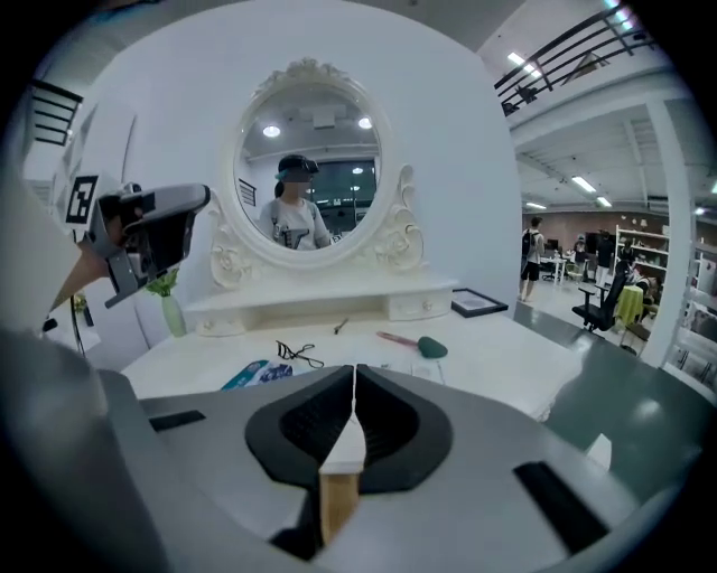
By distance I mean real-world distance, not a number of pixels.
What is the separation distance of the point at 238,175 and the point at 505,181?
988mm

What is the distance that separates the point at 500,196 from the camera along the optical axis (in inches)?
20.14

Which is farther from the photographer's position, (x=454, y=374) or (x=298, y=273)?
(x=298, y=273)

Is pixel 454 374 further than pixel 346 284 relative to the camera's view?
No

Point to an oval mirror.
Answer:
(308, 179)

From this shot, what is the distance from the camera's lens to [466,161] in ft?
1.487

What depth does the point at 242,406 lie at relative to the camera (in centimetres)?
4.6

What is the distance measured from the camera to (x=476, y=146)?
447mm

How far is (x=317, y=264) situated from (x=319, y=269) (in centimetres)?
1.6

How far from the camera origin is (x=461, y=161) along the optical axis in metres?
0.450

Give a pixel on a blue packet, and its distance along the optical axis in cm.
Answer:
(253, 372), 24.3 cm

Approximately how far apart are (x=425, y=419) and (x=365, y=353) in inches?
10.40

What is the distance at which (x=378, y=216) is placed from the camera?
452mm

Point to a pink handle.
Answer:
(415, 344)

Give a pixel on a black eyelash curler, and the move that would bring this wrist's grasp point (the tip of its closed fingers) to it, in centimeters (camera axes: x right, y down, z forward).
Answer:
(292, 354), offset (-11.5, 7.5, 17.6)

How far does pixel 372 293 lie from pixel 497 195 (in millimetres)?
643

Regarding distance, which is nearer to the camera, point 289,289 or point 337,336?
point 337,336

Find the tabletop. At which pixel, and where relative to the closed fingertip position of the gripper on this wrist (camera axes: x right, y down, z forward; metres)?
(361, 349), offset (0.009, 0.073, 0.203)

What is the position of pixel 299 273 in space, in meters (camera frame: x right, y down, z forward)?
(-0.174, -0.029, 0.469)

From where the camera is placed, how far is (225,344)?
331 millimetres

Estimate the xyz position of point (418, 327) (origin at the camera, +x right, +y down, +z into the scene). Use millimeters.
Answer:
(135, 101, 375)

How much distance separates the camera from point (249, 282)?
46.0cm
